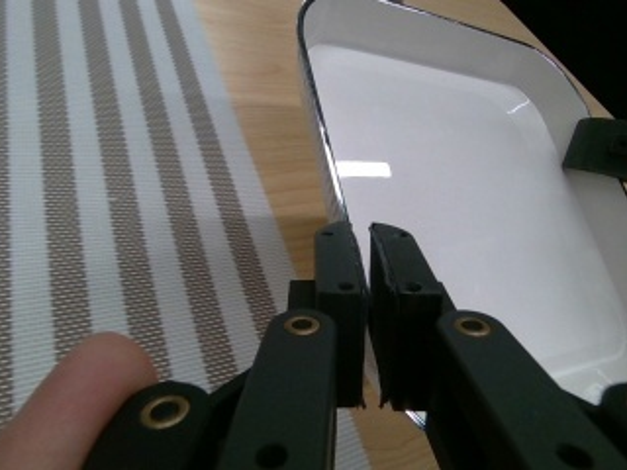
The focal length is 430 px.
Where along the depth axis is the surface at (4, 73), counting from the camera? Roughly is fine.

The camera is 199 mm from the surface at (4, 73).

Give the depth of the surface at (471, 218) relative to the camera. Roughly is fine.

It's roughly 174 mm from the lens.

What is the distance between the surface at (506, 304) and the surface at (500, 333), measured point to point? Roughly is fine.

They're about 102 mm apart.

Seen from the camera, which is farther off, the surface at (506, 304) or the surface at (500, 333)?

The surface at (506, 304) is the farther one.

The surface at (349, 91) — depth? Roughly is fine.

Approximately 186 mm.

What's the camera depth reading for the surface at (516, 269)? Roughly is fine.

About 169 mm.

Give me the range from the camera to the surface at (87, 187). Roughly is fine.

The camera is 180 mm from the surface at (87, 187).

